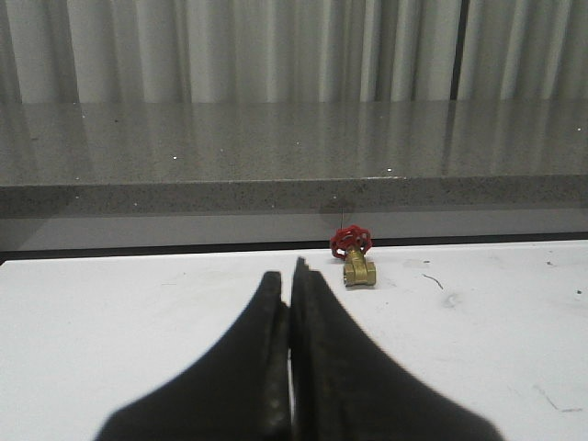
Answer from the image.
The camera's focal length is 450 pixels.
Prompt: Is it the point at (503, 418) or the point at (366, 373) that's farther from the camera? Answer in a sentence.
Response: Comparing how far the point at (503, 418) and the point at (366, 373) are from the camera, the farther is the point at (503, 418).

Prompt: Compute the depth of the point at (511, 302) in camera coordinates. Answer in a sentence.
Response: Relative to the camera, the point at (511, 302) sits at a depth of 47.2 cm.

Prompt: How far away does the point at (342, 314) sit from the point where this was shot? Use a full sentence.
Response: The camera's distance to the point at (342, 314) comes out to 9.5 cm.

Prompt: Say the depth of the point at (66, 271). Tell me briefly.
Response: The camera depth at the point at (66, 271) is 53.2 cm.

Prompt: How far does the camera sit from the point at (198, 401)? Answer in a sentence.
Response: The camera sees the point at (198, 401) at a depth of 6.3 cm.

